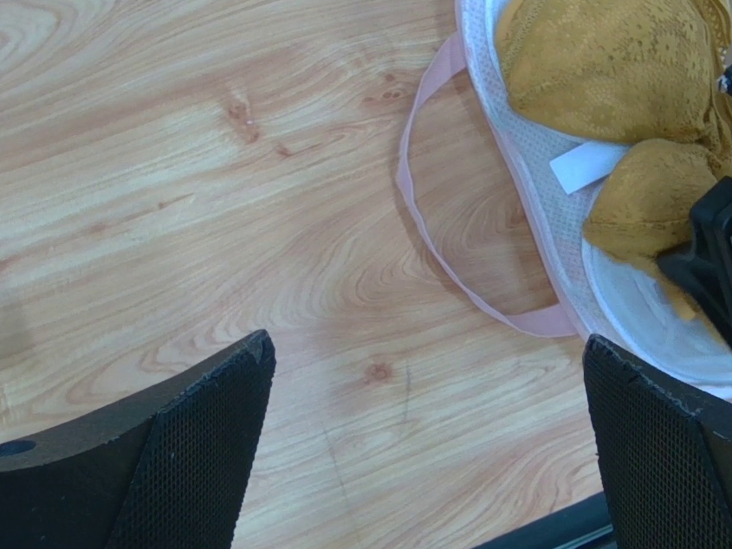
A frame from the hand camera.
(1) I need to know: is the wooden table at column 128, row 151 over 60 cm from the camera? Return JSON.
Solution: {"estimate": false}
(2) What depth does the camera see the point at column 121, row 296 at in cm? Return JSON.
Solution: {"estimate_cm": 33.7}
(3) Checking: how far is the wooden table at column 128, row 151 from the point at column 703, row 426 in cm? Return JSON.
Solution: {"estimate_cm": 33.7}
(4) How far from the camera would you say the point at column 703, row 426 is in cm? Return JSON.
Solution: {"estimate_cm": 8.0}
